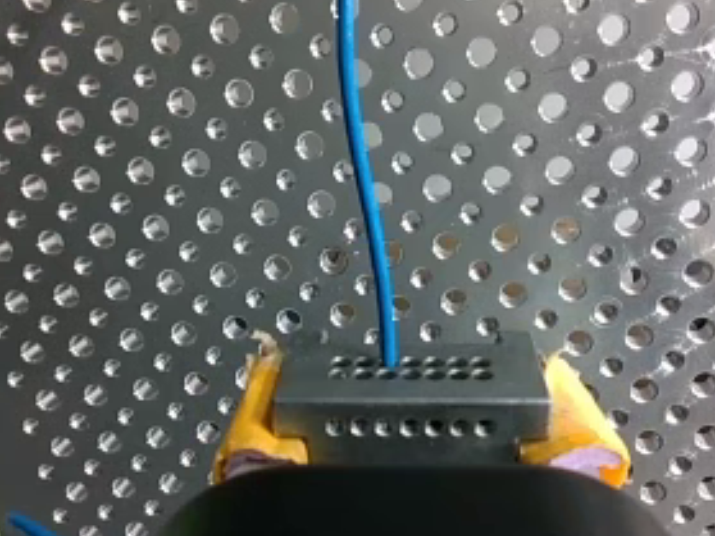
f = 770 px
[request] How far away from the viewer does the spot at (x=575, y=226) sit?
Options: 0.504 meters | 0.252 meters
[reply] 0.252 meters
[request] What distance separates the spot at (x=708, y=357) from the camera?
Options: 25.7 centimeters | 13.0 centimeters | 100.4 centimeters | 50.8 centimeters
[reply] 25.7 centimeters
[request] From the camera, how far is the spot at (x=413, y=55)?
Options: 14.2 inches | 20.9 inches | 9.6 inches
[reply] 9.6 inches
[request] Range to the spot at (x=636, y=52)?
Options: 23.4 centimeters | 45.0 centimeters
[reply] 23.4 centimeters
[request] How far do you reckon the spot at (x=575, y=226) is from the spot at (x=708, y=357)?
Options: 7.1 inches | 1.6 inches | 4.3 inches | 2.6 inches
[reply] 2.6 inches
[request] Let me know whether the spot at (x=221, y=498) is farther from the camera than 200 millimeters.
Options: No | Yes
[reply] No
